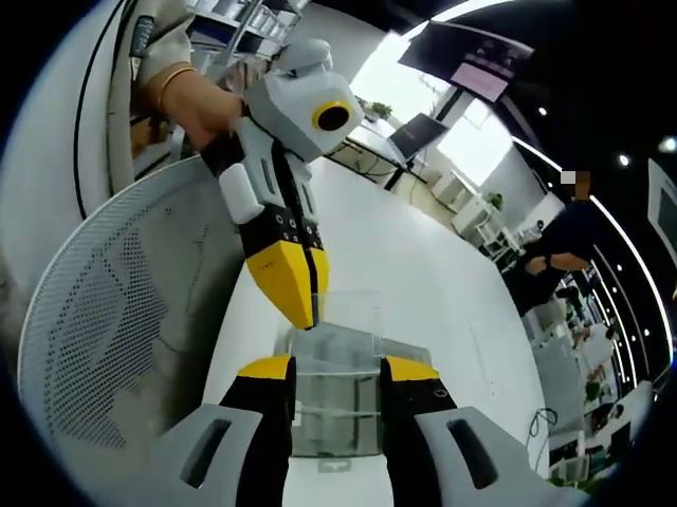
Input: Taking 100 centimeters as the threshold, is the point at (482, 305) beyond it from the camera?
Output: Nope
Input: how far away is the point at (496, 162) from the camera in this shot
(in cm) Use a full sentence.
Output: The camera sees the point at (496, 162) at a depth of 400.8 centimeters.
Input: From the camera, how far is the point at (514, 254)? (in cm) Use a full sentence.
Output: In this image, the depth of the point at (514, 254) is roughly 299.1 centimeters.
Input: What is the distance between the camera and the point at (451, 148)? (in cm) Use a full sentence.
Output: The camera is separated from the point at (451, 148) by 407.2 centimeters.
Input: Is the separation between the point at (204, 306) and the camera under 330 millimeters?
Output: Yep
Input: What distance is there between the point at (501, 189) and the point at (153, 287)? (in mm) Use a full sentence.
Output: Taking depth into account, the point at (501, 189) and the point at (153, 287) are 6192 millimeters apart.
